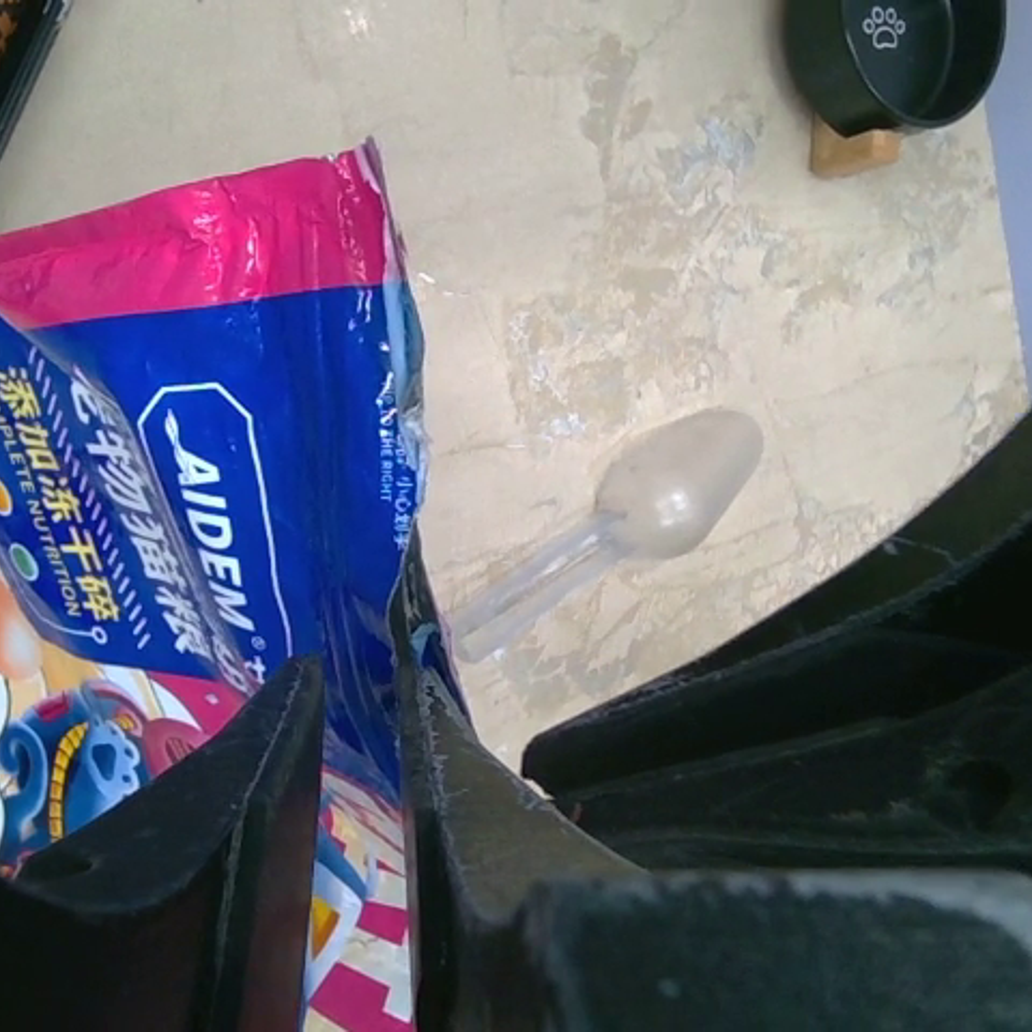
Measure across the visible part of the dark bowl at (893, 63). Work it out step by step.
Real span ≈ 12.0 cm
Opposite edges: (790, 68), (994, 68)
Apparent span = 994 - 790 = 204 px
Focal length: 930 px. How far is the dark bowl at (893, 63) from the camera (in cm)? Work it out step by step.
Depth = focal length · real span / apparent span = 930 · 12.0 / 204 = 54.7 cm
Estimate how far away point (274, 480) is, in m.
0.153
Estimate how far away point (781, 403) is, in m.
0.563
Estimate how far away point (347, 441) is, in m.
0.139
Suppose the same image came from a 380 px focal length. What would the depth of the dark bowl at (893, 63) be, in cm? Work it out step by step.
Depth = focal length · real span / apparent span = 380 · 12.0 / 204 = 22.4 cm
